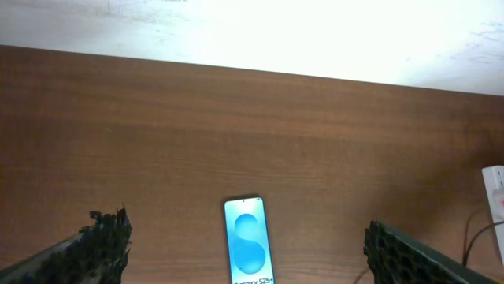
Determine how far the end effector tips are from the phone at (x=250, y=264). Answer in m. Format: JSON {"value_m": 0.396}
